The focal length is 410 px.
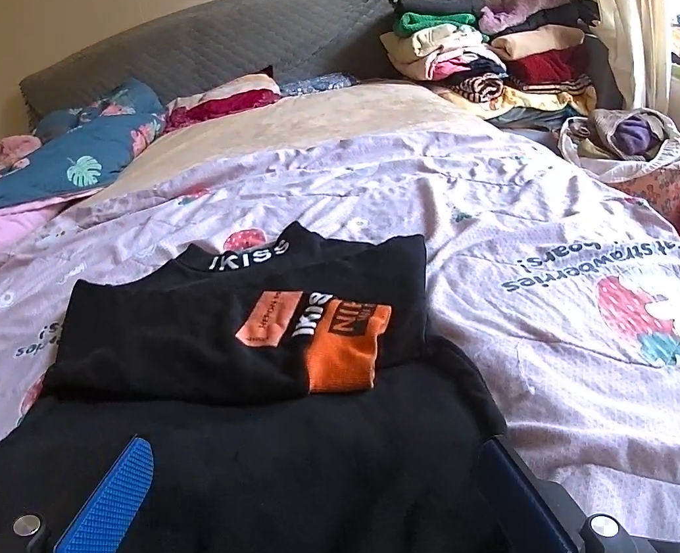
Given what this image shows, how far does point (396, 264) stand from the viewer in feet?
1.252

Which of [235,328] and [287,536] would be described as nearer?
[287,536]

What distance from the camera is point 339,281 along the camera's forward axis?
38.4 centimetres

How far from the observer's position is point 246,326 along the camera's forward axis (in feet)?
1.115

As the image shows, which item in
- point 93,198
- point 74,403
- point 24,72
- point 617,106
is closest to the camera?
point 74,403

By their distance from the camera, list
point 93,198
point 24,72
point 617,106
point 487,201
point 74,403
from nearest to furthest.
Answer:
point 74,403, point 487,201, point 93,198, point 617,106, point 24,72

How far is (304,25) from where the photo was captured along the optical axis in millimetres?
1757

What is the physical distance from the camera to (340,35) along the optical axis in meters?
1.792

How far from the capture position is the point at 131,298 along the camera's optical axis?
0.385 metres

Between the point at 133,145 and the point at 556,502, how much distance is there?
143.4 centimetres

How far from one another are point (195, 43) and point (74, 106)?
74.6 cm

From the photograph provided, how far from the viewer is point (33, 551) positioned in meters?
0.047

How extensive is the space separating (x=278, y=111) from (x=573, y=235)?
4.100 ft

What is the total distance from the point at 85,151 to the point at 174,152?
0.287 meters

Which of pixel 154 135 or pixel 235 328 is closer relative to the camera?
pixel 235 328

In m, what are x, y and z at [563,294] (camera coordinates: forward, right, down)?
(0.333, 0.207, 0.011)

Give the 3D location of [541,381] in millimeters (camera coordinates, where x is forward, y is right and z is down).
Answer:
(247, 140, 68)

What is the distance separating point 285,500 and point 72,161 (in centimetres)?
112.5

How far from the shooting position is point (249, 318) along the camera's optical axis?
348 millimetres

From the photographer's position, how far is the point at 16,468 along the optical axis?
8.23 inches

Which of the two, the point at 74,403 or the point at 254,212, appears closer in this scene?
the point at 74,403

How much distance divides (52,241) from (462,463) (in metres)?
0.759

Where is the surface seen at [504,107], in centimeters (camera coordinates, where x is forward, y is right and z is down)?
(144.9, 67.1, -70.2)
